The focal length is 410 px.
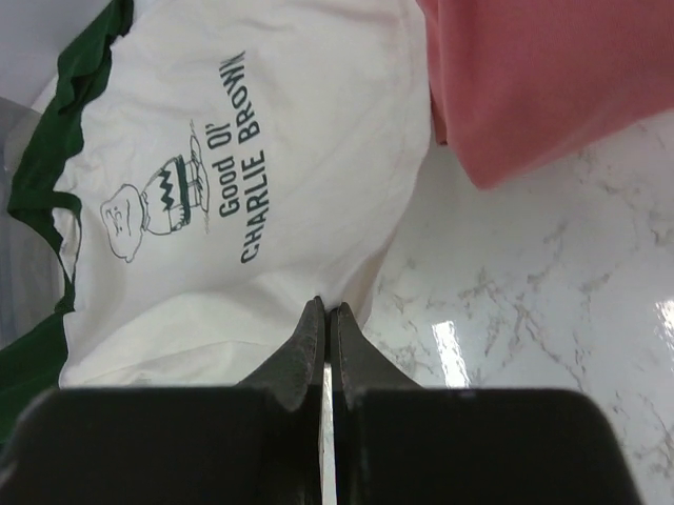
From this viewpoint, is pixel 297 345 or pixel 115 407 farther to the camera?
pixel 297 345

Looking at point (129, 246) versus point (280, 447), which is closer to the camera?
point (280, 447)

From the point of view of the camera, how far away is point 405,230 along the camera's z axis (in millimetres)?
284

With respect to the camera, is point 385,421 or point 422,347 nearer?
point 385,421

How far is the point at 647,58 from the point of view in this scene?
0.137 meters

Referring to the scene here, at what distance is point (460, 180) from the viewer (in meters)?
0.262

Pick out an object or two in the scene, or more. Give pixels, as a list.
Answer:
- hem (226, 335)

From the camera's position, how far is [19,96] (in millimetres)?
694

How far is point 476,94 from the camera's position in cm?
16.7

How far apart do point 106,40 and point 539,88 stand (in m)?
0.585

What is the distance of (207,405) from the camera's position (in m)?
0.033

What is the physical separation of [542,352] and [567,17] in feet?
0.556

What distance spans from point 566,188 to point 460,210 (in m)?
0.060

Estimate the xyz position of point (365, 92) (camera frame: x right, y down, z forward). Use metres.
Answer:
(0.022, -0.115, 0.291)

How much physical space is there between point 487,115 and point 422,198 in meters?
0.114

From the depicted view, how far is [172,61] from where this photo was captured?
0.455 metres

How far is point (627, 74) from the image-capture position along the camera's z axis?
0.461 feet

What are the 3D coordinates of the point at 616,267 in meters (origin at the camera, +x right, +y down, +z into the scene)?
(0.147, 0.008, 0.213)
